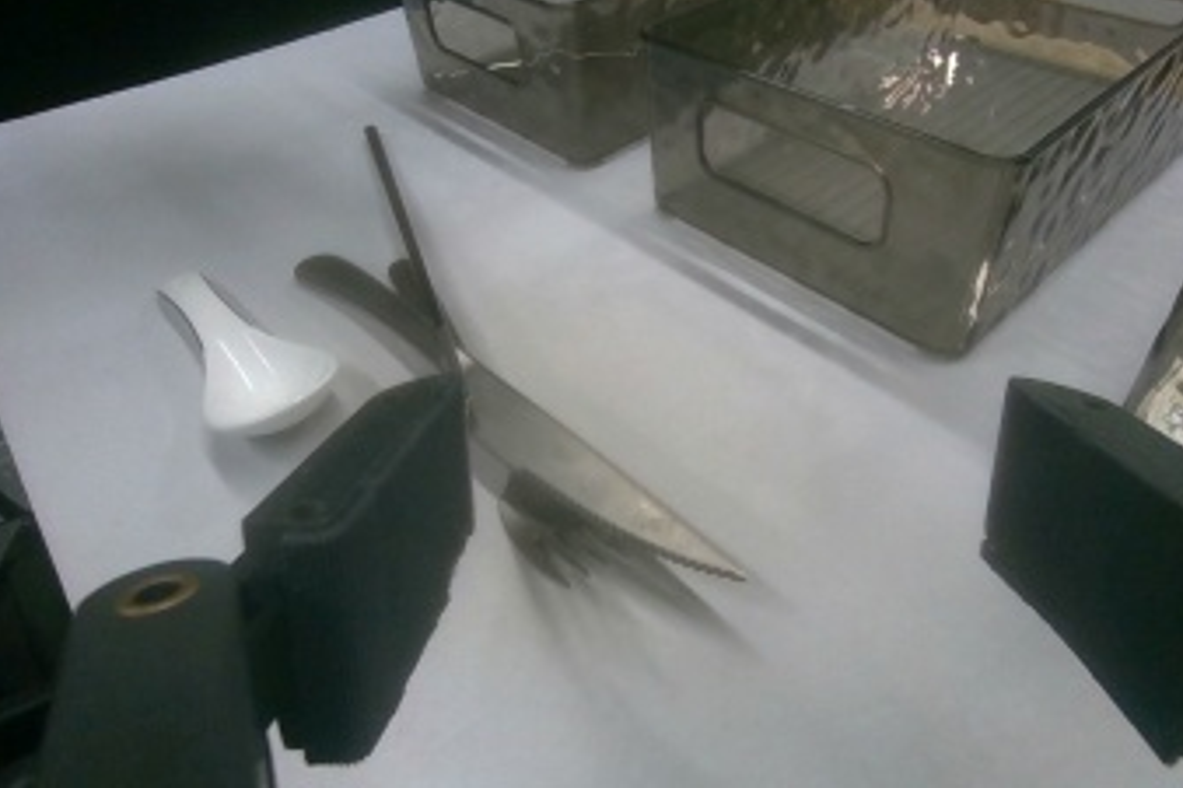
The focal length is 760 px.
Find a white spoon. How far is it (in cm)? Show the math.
Pixel: (267, 376)
Edges: (203, 410), (254, 326)
Size in pixels = sqrt((254 - 203)^2 + (410 - 326)^2) = 98 px
True size ≈ 3.5 cm
Distance from the camera = focal length * true size / size in pixels = 760 * 3.5 / 98 = 27.1 cm
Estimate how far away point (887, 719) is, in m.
0.177
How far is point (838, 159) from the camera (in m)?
0.245
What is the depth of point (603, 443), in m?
0.242
